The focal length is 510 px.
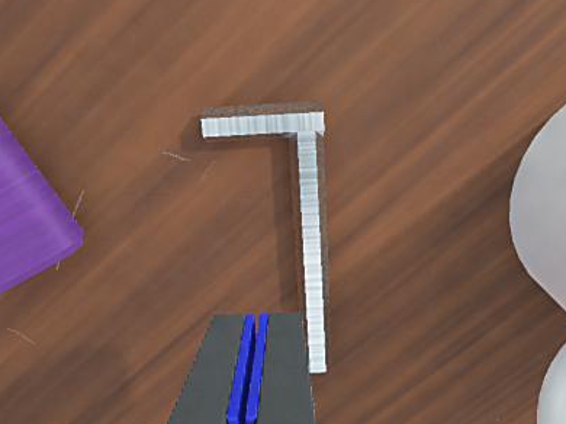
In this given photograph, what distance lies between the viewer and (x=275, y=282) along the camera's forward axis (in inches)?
6.34

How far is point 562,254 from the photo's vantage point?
123 mm

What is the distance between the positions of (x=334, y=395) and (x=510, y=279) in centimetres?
6.9

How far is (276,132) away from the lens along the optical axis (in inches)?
5.38

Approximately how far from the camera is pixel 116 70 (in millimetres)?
140

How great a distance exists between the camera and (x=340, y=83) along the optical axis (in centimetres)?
14.0

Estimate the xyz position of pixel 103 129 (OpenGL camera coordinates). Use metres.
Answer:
(-0.051, 0.023, -0.145)

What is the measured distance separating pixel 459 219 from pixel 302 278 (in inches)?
2.00

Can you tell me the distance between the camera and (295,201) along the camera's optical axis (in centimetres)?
14.6

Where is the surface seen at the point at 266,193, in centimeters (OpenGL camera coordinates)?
(-0.5, 0.5, -15.1)

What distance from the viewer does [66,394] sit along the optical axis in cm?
17.6

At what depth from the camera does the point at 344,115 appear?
14.3 centimetres

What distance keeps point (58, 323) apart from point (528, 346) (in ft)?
0.502

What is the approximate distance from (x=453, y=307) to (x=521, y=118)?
0.062 metres

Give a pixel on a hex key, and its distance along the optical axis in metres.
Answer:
[304, 198], 0.143 metres
